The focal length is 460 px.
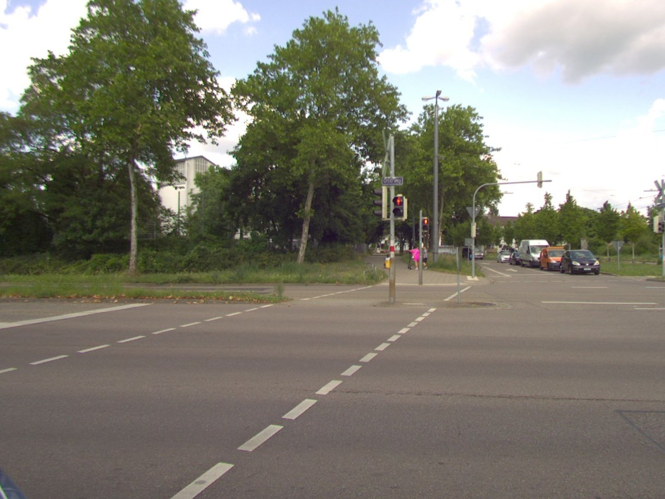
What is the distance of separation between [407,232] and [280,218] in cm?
4264

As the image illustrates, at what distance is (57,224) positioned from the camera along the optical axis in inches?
1220

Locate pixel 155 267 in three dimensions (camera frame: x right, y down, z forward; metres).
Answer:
(-10.11, 1.01, 27.03)

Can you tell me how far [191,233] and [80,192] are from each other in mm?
8183

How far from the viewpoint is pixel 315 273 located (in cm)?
2432

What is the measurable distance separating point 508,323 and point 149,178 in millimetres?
31182

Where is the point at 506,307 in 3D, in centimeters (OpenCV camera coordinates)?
(427, 139, 1113)

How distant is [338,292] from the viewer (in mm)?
17349

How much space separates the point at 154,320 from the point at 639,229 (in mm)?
52828

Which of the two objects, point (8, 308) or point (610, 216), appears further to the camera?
point (610, 216)

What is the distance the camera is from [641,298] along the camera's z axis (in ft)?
44.7

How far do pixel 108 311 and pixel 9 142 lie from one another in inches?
762

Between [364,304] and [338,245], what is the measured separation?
2743 centimetres

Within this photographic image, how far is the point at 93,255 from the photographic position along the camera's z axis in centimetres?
3064

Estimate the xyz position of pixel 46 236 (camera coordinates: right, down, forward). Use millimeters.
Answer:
(-19051, -841, 31807)

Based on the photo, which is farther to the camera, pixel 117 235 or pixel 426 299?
pixel 117 235

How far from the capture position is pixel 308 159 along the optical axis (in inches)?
901

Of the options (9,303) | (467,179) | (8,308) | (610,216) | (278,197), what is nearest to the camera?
(8,308)

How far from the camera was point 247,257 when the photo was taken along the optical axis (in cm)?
2910

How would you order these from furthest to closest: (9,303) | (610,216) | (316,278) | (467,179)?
(610,216)
(467,179)
(316,278)
(9,303)

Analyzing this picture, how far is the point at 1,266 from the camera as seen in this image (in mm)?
27287

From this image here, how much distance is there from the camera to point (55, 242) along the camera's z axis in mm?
27663

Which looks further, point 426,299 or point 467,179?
point 467,179
